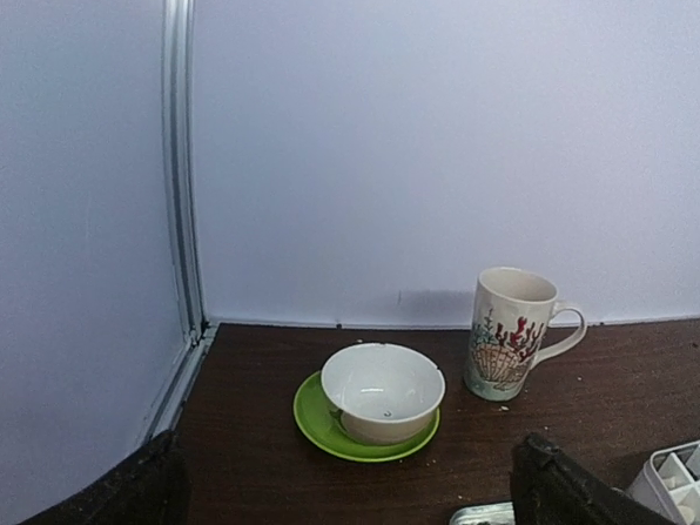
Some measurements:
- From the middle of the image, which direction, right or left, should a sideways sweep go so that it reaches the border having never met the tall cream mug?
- left
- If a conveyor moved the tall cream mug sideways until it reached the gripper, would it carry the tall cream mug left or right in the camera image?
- left
